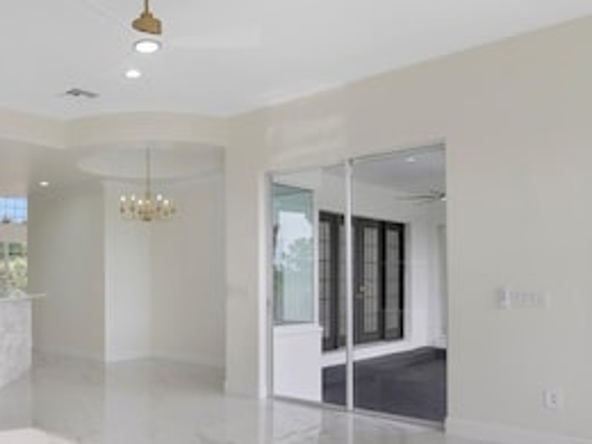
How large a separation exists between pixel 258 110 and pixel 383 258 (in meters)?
2.03

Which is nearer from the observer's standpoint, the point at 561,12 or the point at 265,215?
the point at 561,12

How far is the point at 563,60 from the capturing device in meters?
5.08

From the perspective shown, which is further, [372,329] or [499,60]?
[372,329]

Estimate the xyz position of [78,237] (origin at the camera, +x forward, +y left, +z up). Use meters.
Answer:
(9.35, 3.56, -0.25)

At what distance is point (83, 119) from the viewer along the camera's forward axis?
6.39 metres

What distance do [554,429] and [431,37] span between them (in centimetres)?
301

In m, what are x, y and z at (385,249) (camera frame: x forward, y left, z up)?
(6.73, -0.83, -0.32)

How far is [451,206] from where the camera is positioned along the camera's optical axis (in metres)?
5.47

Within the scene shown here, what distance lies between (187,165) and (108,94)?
250 centimetres

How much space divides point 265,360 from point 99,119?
3161 mm

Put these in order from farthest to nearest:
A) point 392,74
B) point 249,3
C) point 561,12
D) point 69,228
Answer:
point 69,228
point 392,74
point 561,12
point 249,3

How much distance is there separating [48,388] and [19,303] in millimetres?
1452

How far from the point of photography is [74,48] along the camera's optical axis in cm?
455

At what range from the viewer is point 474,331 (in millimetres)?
5259

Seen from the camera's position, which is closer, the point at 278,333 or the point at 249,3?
the point at 249,3

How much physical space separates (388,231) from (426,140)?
1.31 m

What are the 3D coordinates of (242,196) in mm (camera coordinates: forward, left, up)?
(6703, 643, 254)

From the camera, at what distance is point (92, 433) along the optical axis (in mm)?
4611

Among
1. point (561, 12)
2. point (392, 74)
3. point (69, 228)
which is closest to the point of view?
point (561, 12)

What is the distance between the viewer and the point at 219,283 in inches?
349

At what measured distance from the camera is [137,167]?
334 inches

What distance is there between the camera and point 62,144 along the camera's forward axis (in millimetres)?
6388
